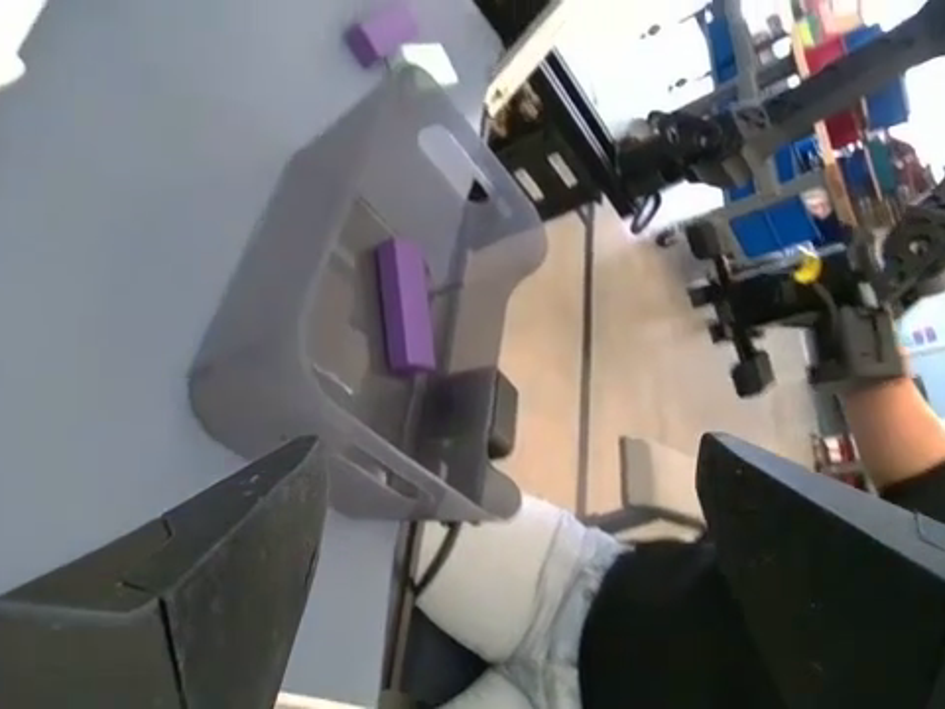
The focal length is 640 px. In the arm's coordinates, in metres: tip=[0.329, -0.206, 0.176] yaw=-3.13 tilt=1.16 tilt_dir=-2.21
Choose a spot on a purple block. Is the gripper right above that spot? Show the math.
Purple block: pixel (398, 255)
Spot straight below the gripper: (38, 566)
Offset right in the image ≈ 0.137 m
Offset up in the image ≈ 0.189 m
Image right, in the arm's axes = (cos(yaw), sin(yaw)) = (cos(-3.13), sin(-3.13)) = (-1.000, -0.012)
Image up, in the arm's axes = (-sin(yaw), cos(yaw)) = (0.012, -1.000)
Move = offset right × image right + offset up × image up = 0.137 × (-1.000, -0.012) + 0.189 × (0.012, -1.000) = (-0.135, -0.191) m
Target = tip + move = (0.329, -0.206) + (-0.135, -0.191) = (0.194, -0.397) m
Length of the move = √((-0.135)² + (-0.191)²) = 0.234 m
Lined up (within 0.02 m)? 0.234 ≥ 0.02, so no
